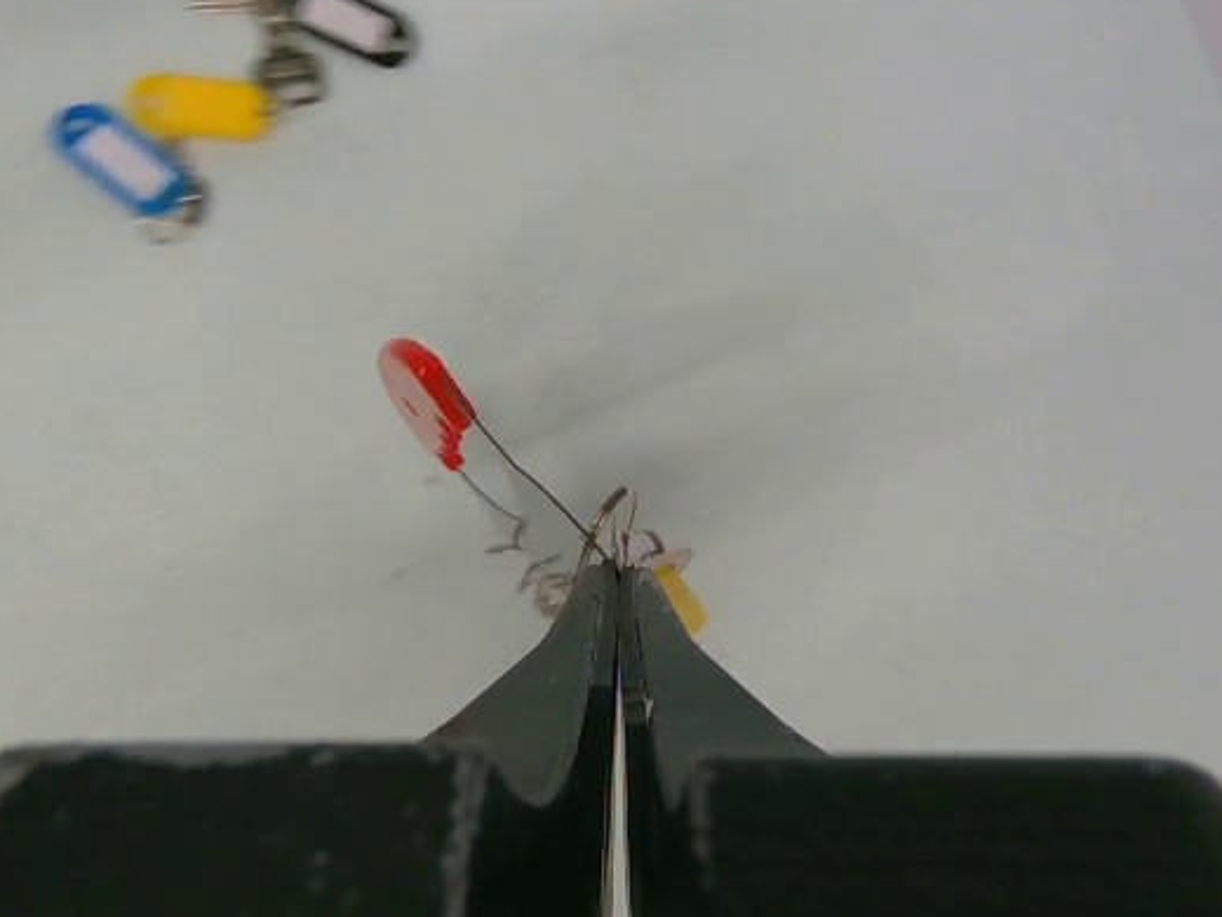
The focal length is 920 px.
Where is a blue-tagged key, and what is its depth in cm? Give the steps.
Location: (137, 172)
Opposite edges: (61, 110), (195, 218)
Size in the image = √((195 - 61)² + (218 - 110)²) = 172 px
True size ≈ 5.6 cm
Distance from the camera = focal length · true size / size in the image = 920 · 5.6 / 172 = 30.0 cm
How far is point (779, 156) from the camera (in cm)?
39.7
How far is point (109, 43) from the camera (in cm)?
32.6
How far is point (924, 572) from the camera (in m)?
0.398
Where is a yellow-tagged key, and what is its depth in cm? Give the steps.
Location: (179, 106)
Opposite edges: (127, 104), (271, 109)
Size in the image = √((271 - 127)² + (109 - 104)²) = 144 px
True size ≈ 4.9 cm
Distance from the camera = focal length · true size / size in the image = 920 · 4.9 / 144 = 31.3 cm
